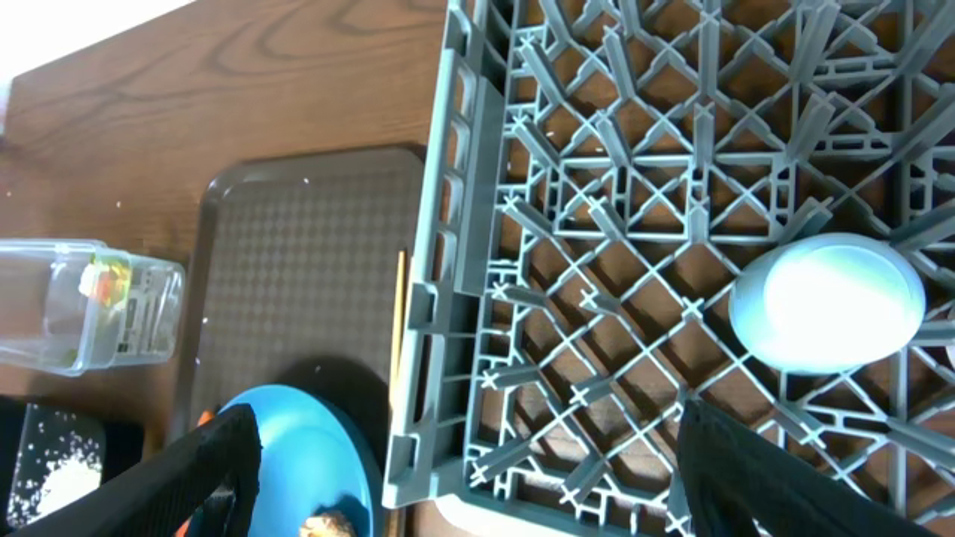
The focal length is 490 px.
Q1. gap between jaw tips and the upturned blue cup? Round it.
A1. 0.19 metres

